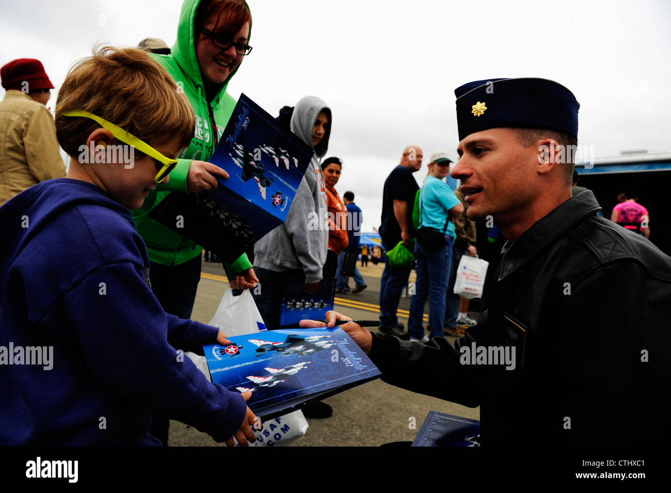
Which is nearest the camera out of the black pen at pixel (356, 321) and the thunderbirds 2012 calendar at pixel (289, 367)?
The thunderbirds 2012 calendar.
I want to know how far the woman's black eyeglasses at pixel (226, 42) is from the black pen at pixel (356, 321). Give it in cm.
68.3 cm.
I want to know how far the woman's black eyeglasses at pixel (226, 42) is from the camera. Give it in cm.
111.0 cm.
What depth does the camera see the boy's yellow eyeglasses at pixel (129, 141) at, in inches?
28.2 in.
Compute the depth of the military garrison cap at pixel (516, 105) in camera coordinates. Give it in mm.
818 mm.
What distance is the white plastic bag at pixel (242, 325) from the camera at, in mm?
1207 mm.
